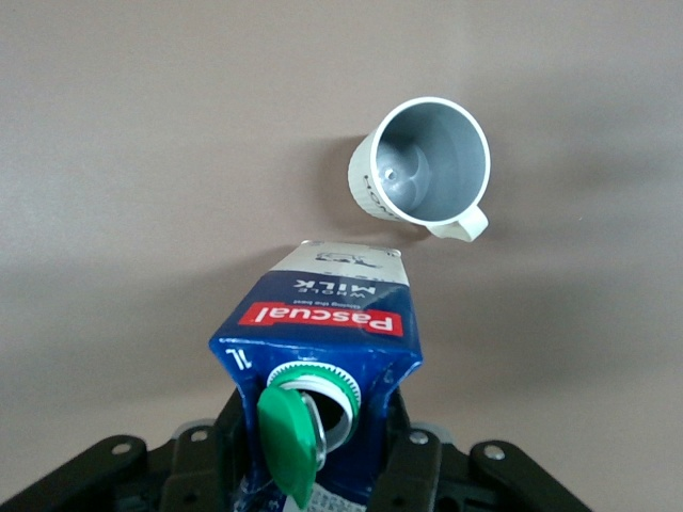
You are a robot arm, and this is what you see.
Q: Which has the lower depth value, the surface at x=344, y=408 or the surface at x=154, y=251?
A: surface at x=344, y=408
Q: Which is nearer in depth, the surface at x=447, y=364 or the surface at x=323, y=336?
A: surface at x=323, y=336
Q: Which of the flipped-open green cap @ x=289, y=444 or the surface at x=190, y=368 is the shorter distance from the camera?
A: flipped-open green cap @ x=289, y=444
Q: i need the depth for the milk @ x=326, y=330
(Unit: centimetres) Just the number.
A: 13.4
